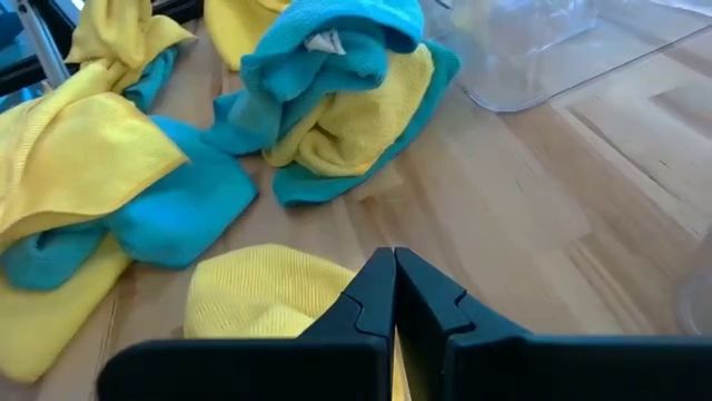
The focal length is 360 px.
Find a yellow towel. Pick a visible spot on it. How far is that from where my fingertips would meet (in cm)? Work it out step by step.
Where the fingertips would meet: at (396, 263), depth ≈ 10.9 cm
Yellow towel: at (337, 140), depth ≈ 26.2 cm
Forward = object depth - fingertip depth = 26.2 - 10.9 = 15.3 cm
Right of the fingertips ≈ -2.8 cm
Down from the fingertips ≈ -6.3 cm
Distance = √(forward² + right² + down²) = √(15.3² + (-2.8)² + (-6.3)²) = 16.8 cm
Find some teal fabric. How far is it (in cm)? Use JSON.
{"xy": [167, 226], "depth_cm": 25.1}
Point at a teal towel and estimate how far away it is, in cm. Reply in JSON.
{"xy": [290, 74], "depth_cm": 20.8}
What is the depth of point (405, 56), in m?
0.264
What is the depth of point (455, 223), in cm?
22.8
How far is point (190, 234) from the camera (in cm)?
25.6
